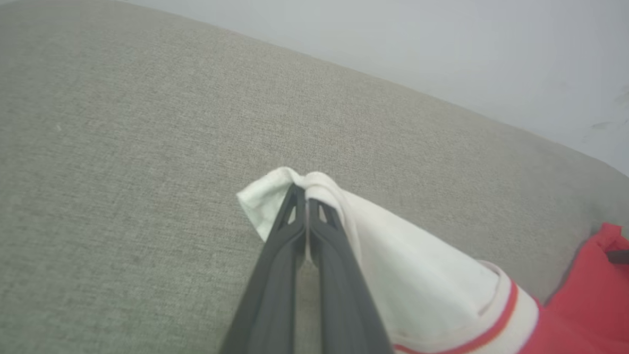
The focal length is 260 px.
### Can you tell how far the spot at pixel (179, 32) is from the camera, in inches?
11.7 in

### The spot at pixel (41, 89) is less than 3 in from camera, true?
no

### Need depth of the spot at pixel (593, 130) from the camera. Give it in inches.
24.8 in

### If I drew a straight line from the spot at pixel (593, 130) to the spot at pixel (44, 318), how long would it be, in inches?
39.4 in

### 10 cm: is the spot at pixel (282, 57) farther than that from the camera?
yes

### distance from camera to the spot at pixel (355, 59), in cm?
53.5 cm

